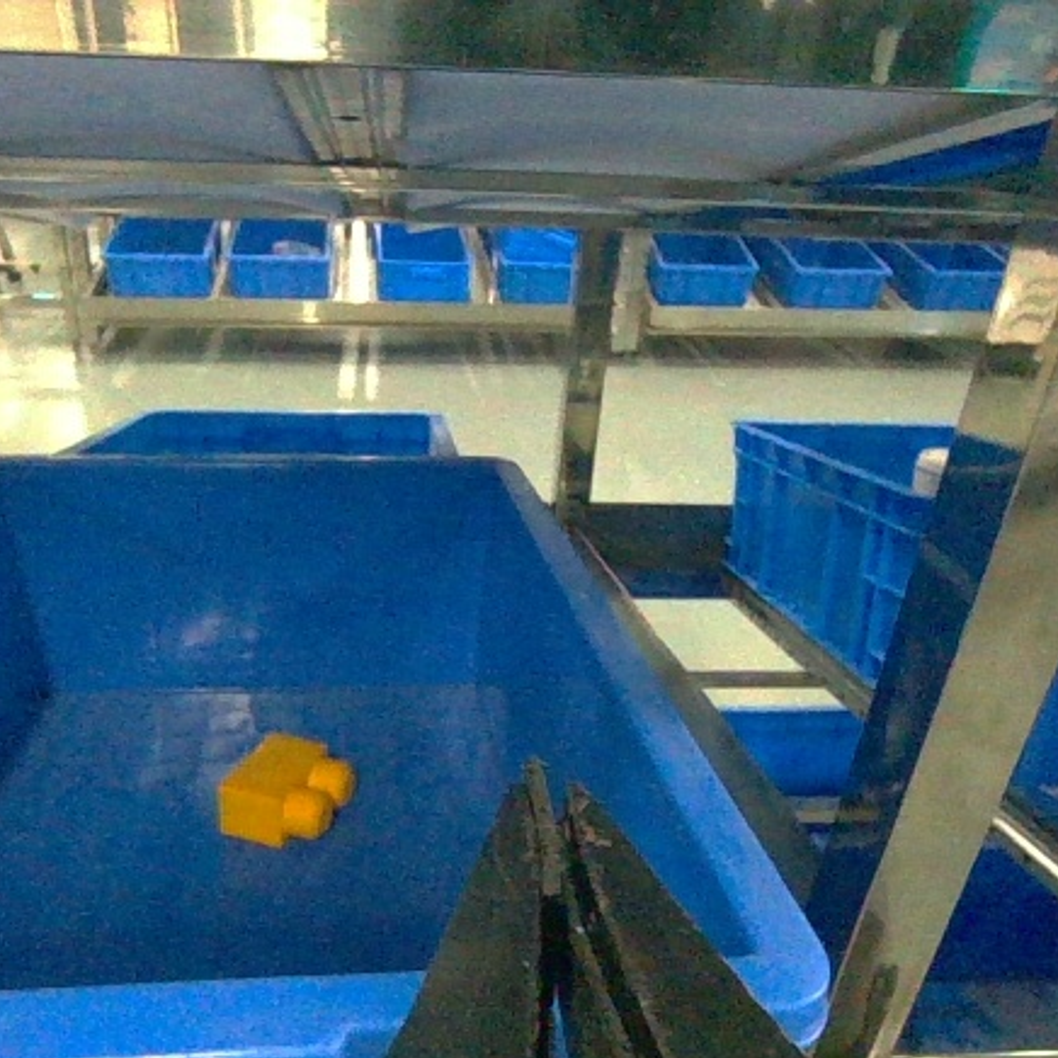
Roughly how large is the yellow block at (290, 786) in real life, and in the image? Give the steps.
Actual size ≈ 7.0 cm
Opposite edges: (245, 839), (327, 746)
Size in the image = √((327 − 245)² + (839 − 746)²) = 124 px
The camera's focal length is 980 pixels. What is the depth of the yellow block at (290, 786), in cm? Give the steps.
Distance = focal length × actual size / size in the image = 980 × 7.0 / 124 = 55.3 cm
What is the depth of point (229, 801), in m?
0.532
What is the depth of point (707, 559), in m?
1.132
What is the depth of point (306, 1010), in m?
0.209
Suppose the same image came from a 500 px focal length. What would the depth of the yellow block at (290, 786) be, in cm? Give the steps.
Distance = focal length × actual size / size in the image = 500 × 7.0 / 124 = 28.2 cm
